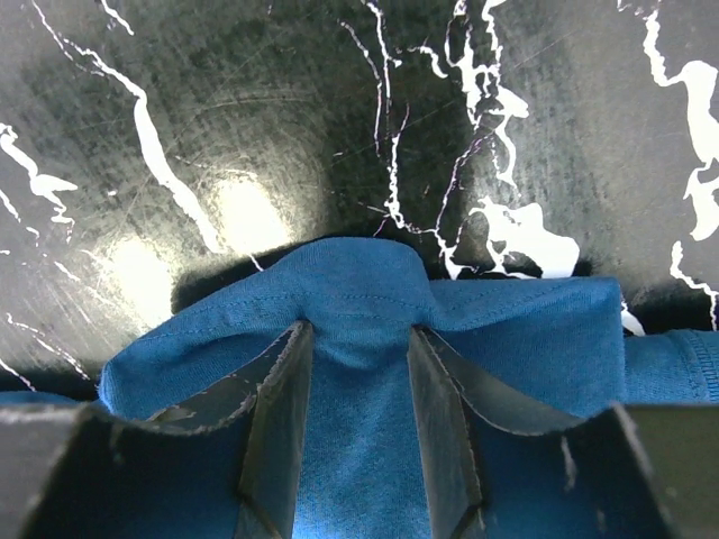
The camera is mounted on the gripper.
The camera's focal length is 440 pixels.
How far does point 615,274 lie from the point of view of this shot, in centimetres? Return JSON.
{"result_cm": 14.0}
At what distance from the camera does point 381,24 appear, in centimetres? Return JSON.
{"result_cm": 10.8}
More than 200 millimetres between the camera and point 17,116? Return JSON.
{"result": false}
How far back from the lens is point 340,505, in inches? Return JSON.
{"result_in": 5.5}
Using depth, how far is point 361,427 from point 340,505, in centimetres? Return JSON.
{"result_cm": 2.5}
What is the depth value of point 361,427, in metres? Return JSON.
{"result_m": 0.142}
